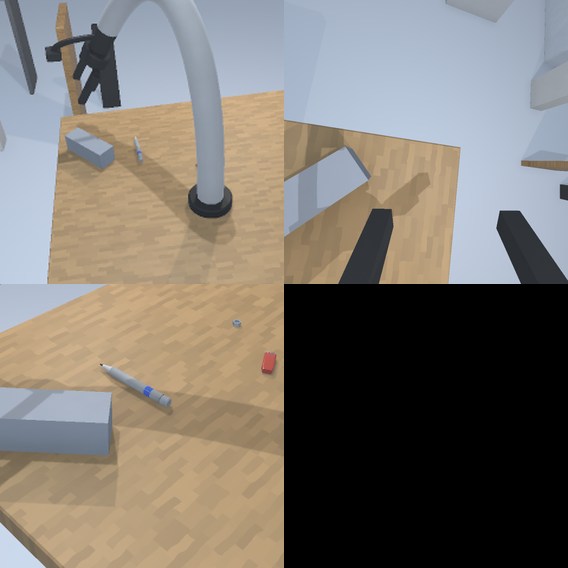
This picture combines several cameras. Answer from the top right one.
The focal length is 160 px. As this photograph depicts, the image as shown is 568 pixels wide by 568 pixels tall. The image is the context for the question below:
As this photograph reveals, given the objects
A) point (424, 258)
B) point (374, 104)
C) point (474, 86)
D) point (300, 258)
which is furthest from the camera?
point (474, 86)

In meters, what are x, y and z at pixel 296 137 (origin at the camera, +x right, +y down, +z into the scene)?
(-0.158, -0.005, 0.194)

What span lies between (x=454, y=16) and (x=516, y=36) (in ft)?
2.08

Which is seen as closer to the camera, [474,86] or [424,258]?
[424,258]

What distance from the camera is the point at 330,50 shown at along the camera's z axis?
42.24 inches

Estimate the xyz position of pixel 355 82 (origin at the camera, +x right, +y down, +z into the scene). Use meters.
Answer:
(-0.480, -0.404, 1.093)

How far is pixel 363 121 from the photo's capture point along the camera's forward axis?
1079 millimetres

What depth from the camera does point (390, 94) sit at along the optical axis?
114.6 cm

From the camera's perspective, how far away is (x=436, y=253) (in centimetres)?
22.3

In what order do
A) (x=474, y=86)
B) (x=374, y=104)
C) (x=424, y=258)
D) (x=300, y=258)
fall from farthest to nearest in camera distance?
(x=474, y=86) > (x=374, y=104) > (x=424, y=258) > (x=300, y=258)

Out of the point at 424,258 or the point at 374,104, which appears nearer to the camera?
the point at 424,258

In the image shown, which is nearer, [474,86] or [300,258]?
[300,258]

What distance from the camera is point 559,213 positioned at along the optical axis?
4.670 feet

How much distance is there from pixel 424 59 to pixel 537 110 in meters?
1.13

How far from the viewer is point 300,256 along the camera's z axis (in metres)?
0.18

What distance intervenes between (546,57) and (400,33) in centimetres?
140.3

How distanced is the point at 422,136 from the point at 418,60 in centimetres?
58.8

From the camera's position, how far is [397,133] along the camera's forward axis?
1130 mm

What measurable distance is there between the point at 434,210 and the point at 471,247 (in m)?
1.22

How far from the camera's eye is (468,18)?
1.39m

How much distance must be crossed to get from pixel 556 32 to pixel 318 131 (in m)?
2.12

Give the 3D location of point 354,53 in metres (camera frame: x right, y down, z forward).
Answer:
(-0.499, -0.617, 1.111)

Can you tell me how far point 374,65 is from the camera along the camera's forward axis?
113.8cm
